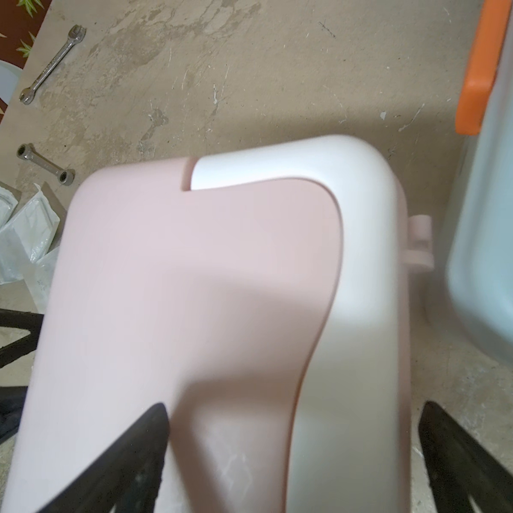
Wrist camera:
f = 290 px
The handle near 354,266 sideways from the fingers: how far?

Right: 1.8 cm.

How far away along the pointing direction is the handle near 354,266 from the gripper fingertips?

Approximately 1.4 cm.

